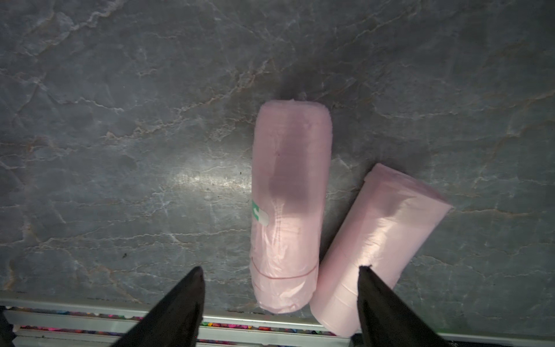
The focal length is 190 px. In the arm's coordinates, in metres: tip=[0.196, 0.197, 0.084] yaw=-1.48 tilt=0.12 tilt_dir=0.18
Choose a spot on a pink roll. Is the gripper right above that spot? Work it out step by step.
Pink roll: pixel (397, 210)
Going straight down, the gripper lands at: (279, 240)
Offset right in the image ≈ 0.072 m
Offset up in the image ≈ 0.019 m
Image right, in the arm's axes = (cos(yaw), sin(yaw)) = (cos(-1.48), sin(-1.48)) = (0.091, -0.996)
Image up, in the arm's axes = (-sin(yaw), cos(yaw)) = (0.996, 0.091)
Move = offset right × image right + offset up × image up = 0.072 × (0.091, -0.996) + 0.019 × (0.996, 0.091) = (0.025, -0.070) m
Target = tip + move = (0.196, 0.197) + (0.025, -0.070) = (0.221, 0.127) m
Distance to move = √(0.025² + (-0.070)²) = 0.074 m
Lined up (within 0.02 m)? 0.074 ≥ 0.02, so no
